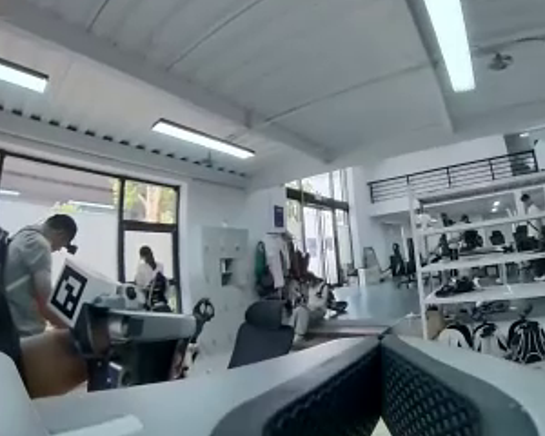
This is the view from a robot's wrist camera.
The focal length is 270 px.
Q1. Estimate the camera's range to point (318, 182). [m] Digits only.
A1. 5.354

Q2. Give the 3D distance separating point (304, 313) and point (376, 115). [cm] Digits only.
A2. 296.6

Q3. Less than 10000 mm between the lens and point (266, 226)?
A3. yes

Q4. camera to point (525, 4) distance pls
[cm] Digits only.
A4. 105.0

